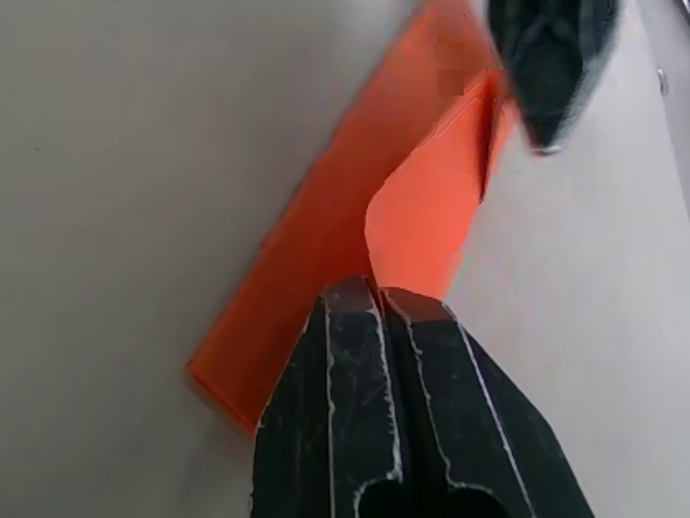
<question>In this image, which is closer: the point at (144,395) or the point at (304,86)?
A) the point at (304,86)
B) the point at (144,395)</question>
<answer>B</answer>
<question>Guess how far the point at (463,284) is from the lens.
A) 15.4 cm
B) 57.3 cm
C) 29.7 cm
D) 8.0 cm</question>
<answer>A</answer>
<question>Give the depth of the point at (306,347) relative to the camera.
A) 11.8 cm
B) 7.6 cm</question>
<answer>B</answer>
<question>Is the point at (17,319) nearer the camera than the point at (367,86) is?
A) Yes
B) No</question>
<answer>A</answer>
